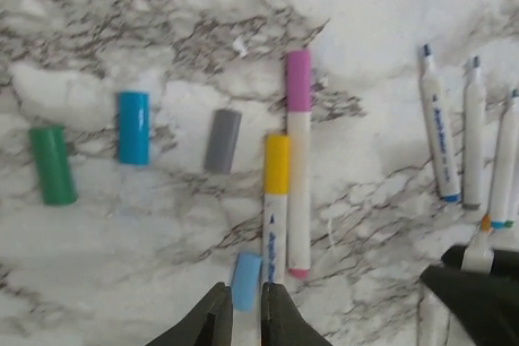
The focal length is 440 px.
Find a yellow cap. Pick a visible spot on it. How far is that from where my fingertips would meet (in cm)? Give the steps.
Where the fingertips would meet: pixel (247, 293), depth ≈ 14.9 cm
Yellow cap: pixel (276, 144), depth ≈ 22.7 cm
Forward = object depth − fingertip depth = 22.7 − 14.9 = 7.8 cm
Right of the fingertips ≈ 1.1 cm
Down from the fingertips ≈ -6.6 cm
Straight-line distance = √(forward² + right² + down²) = √(7.8² + 1.1² + (-6.6)²) = 10.3 cm
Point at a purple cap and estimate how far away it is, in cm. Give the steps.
Location: (299, 59)
Opposite edges: (298, 51), (298, 111)
Size in the image = 111 − 51 = 60 px
Real size ≈ 2.9 cm
Distance from the camera = focal length × real size ÷ size in the image = 440 × 2.9 ÷ 60 = 21.3 cm
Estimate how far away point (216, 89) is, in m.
0.21
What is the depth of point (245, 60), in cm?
21.5
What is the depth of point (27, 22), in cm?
16.2
